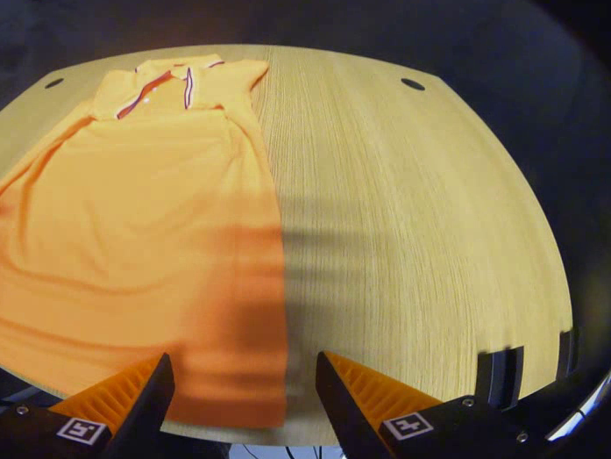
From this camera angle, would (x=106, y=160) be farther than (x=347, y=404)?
Yes

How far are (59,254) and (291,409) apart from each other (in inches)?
9.10

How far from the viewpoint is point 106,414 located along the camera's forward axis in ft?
0.204

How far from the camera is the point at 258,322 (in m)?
0.177

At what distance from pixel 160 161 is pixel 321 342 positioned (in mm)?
240

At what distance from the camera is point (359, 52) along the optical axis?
1.868 feet

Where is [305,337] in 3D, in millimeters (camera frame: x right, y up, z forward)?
(3, -82, 178)

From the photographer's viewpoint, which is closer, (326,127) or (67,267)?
(67,267)

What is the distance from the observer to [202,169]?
9.91 inches

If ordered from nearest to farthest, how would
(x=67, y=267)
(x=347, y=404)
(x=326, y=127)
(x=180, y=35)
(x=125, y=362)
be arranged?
(x=347, y=404), (x=125, y=362), (x=67, y=267), (x=326, y=127), (x=180, y=35)

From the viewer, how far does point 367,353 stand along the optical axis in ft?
0.586

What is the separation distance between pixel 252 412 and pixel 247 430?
0.016 meters

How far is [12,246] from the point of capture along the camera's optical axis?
15.7 centimetres

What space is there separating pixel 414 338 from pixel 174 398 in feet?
0.577

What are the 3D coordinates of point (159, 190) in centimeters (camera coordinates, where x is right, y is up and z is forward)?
(-13.0, 4.3, 22.9)

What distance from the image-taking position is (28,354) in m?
0.113

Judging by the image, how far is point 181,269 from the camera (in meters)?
0.188

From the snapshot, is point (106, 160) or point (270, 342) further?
point (106, 160)

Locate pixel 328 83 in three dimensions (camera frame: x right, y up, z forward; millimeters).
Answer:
(54, 278, 421)

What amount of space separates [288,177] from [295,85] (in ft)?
0.806

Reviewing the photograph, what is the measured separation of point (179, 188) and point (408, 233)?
214mm

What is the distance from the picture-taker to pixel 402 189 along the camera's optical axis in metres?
0.280

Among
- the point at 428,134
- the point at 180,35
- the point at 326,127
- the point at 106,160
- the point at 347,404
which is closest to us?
the point at 347,404
